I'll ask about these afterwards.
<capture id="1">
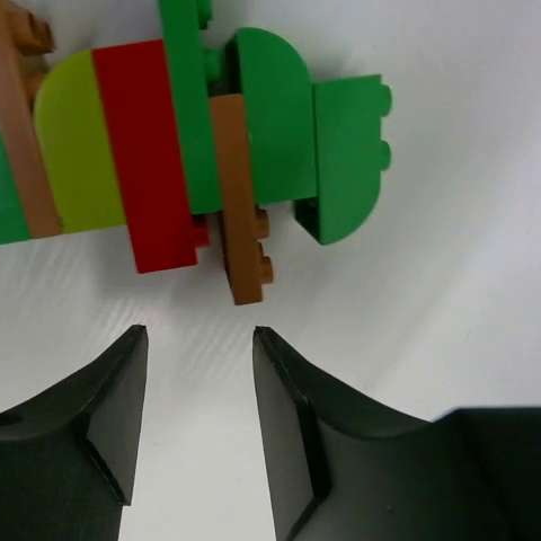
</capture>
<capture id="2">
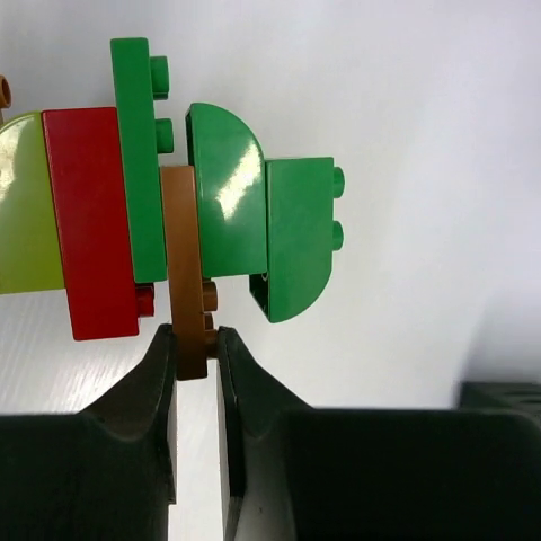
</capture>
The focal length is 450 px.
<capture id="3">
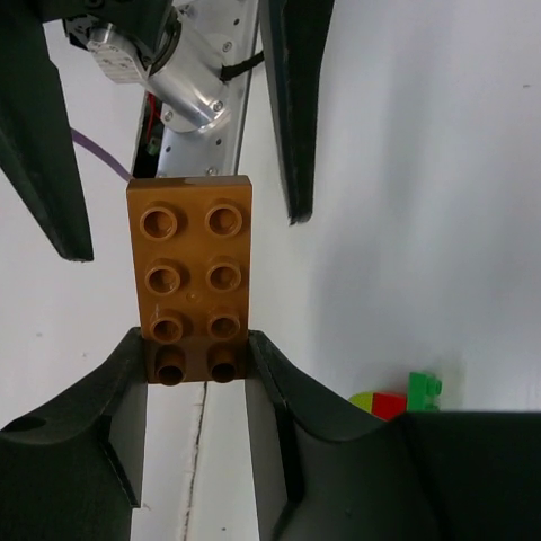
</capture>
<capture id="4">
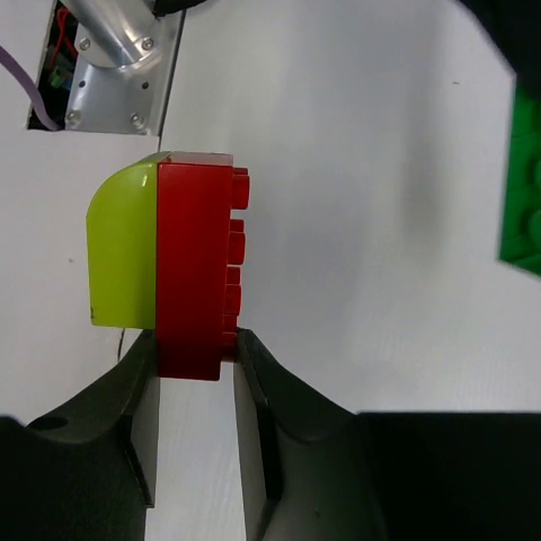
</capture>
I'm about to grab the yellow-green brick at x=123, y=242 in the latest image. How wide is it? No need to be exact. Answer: 2 centimeters
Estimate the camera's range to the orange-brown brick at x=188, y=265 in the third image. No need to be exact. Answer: 12 centimeters
